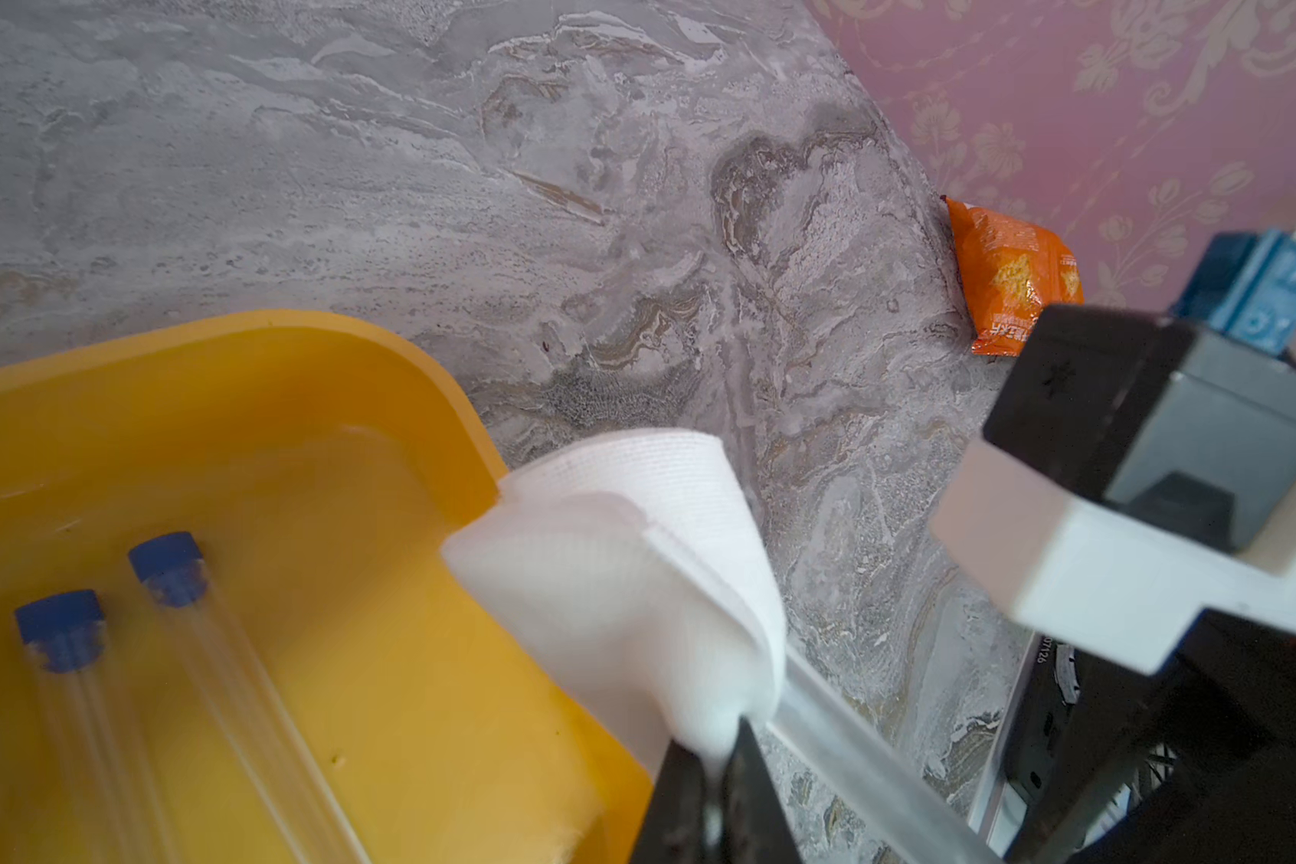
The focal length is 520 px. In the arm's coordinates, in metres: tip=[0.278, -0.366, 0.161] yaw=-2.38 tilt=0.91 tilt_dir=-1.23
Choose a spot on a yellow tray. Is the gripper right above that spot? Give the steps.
Yellow tray: at (224, 335)
Spot straight below the gripper: (556, 689)
Gap right in the picture ≈ -0.113 m
Gap up in the picture ≈ 0.095 m
Picture right, in the arm's axes = (cos(yaw), sin(yaw)) = (cos(-2.38), sin(-2.38)) = (-0.724, -0.690)
Picture up, in the arm's axes = (-sin(yaw), cos(yaw)) = (0.690, -0.724)
Move = gap right * picture right + gap up * picture up = -0.113 * (-0.724, -0.690) + 0.095 * (0.690, -0.724) = (0.147, 0.009) m
Goal = tip + move = (0.278, -0.366) + (0.147, 0.009) = (0.425, -0.357) m
Length of the move = sqrt(0.147^2 + 0.009^2) = 0.147 m
Lined up (within 0.02 m)? 0.147 >= 0.02, so no
